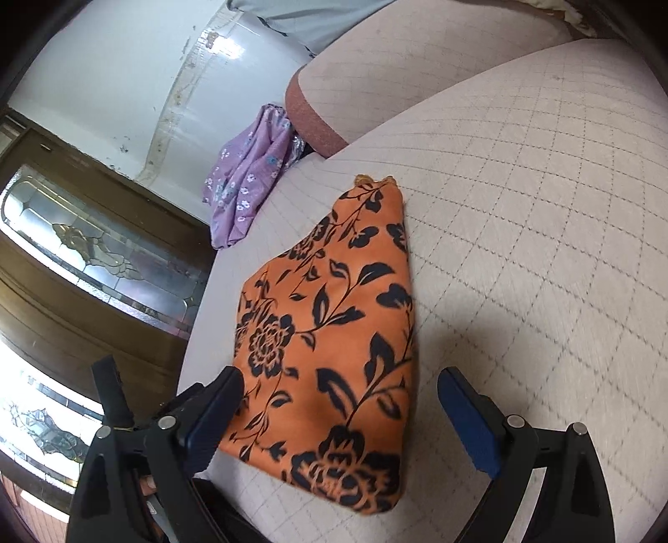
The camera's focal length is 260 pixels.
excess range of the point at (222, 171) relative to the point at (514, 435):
0.680 metres
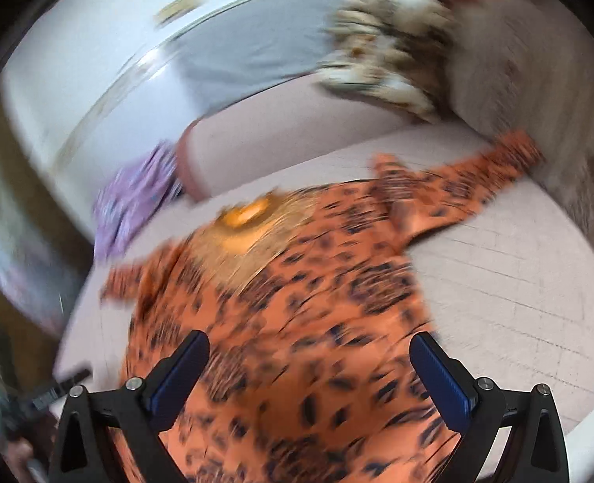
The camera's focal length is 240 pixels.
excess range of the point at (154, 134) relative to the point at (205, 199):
0.210 metres
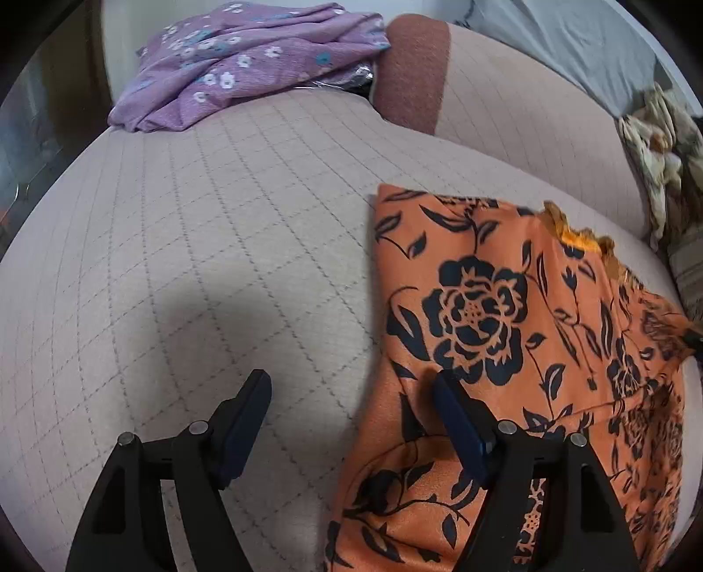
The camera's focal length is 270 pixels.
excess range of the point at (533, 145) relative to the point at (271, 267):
0.166 metres
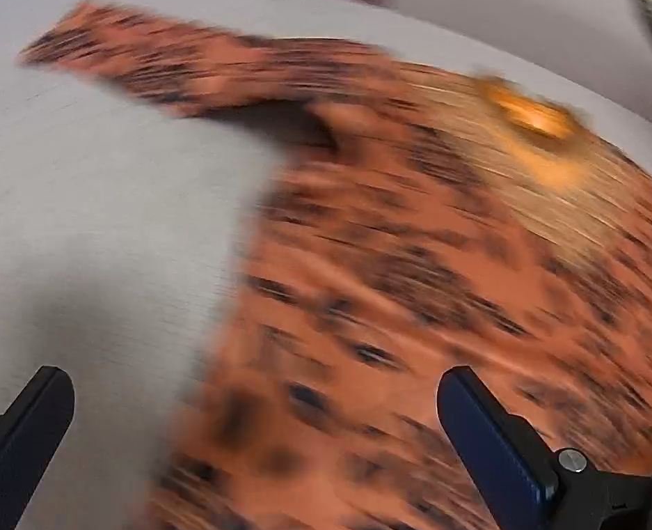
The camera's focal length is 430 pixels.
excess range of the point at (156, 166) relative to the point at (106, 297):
0.058 metres
